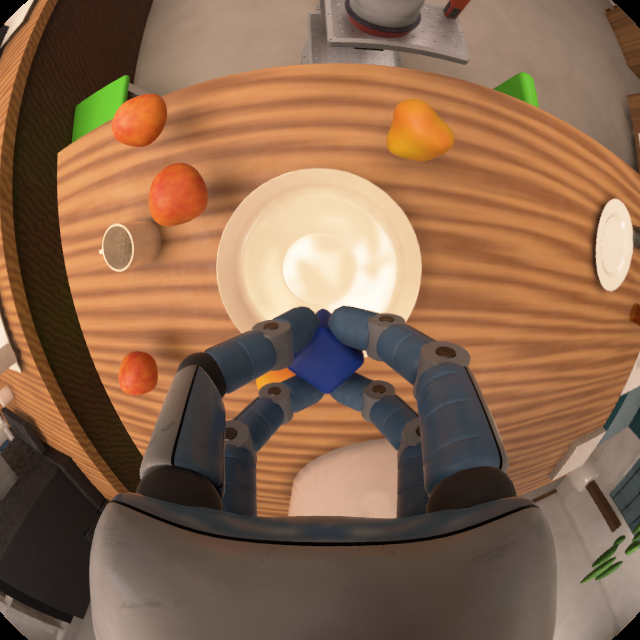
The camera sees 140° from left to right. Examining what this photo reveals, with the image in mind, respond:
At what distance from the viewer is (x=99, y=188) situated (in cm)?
37.1

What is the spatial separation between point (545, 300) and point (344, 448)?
60.9 centimetres

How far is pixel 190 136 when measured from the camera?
13.63 inches

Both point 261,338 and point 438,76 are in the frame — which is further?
point 438,76

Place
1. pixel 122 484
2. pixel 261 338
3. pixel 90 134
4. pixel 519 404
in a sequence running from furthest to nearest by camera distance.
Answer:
1. pixel 122 484
2. pixel 519 404
3. pixel 90 134
4. pixel 261 338

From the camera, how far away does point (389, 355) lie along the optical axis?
0.310 ft

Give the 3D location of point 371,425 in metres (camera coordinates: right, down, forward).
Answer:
(0.122, 0.250, 0.576)

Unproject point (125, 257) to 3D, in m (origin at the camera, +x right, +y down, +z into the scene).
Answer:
(-0.371, -0.119, 0.392)

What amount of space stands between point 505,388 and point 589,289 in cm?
36.7

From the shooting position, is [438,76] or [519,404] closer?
[438,76]

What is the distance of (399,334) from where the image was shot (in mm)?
94

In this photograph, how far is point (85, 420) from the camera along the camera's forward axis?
35.04 inches

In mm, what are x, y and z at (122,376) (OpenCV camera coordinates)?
(-361, 103, 374)

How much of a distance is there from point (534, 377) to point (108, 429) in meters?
1.915

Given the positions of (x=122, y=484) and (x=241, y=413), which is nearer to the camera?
(x=241, y=413)

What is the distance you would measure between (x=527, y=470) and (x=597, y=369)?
0.501m

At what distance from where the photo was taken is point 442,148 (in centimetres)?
23.9

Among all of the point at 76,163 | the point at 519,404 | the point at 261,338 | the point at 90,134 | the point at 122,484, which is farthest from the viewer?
the point at 122,484

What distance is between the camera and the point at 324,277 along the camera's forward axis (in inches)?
17.26

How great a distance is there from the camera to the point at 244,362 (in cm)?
8.7

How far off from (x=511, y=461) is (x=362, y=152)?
105.1 cm

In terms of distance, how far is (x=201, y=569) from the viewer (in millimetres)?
19

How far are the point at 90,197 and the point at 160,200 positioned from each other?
36.0 centimetres
